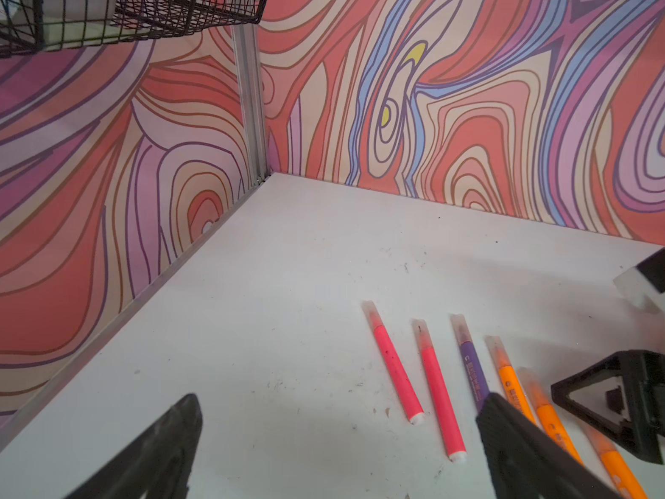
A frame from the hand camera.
Fingers closer to the orange pen at (621, 475) or the pen cap at (420, 329)?
=> The pen cap
What is the distance that the fingertips are from the purple pen at (471, 355)? Give it in inches.
=> 10.3 in
